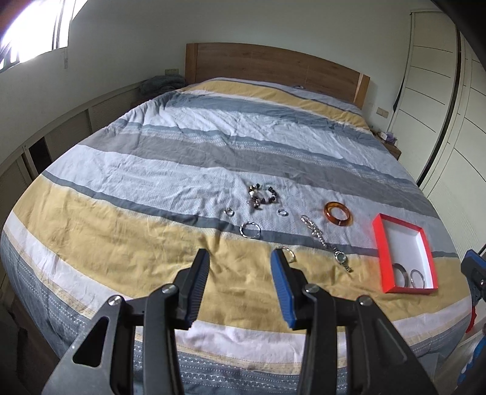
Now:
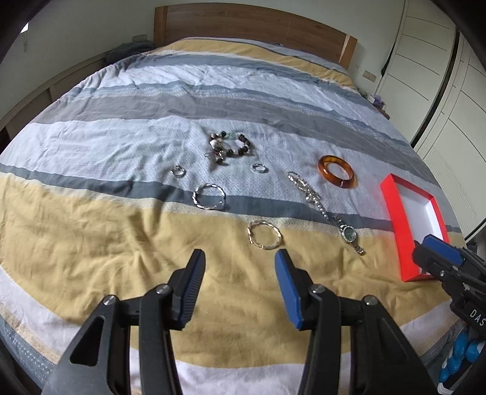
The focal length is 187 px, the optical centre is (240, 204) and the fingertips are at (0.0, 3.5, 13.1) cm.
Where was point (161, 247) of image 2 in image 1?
[220, 258]
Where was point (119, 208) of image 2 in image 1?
[190, 232]
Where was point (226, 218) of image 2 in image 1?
[261, 244]
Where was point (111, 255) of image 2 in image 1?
[185, 262]
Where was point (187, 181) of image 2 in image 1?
[236, 219]
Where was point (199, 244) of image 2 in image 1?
[245, 258]
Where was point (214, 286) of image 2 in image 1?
[253, 282]
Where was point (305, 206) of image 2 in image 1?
[311, 238]
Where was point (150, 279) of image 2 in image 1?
[215, 277]
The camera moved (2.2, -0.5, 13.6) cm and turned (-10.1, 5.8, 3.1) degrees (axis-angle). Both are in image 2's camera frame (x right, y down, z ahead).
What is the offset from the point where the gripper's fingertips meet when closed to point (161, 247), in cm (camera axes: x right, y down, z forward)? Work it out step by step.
Same point in image 1: (220, 258)
Lens distortion: too large to triangulate
Estimated depth ≈ 17.5 cm
Right of the camera ≈ -8.1 cm
Down from the camera ≈ 4.3 cm
Offset = (right, down, depth) - fingertips = (-8.1, 4.3, 17.5) - (0.0, 3.5, 13.1) = (-8.1, 0.8, 4.4) cm
Is that point where the fingertips would close? no
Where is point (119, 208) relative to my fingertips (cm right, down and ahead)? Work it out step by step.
Same point in image 1: (190, 232)
Lens distortion: too large to triangulate
Estimated depth ≈ 19.3 cm
Right of the camera ≈ -14.7 cm
Down from the camera ≈ 0.4 cm
Offset = (right, down, depth) - fingertips = (-14.7, 0.4, 19.3) - (0.0, 3.5, 13.1) = (-14.7, -3.1, 6.2) cm
Is that point where the fingertips would close? no
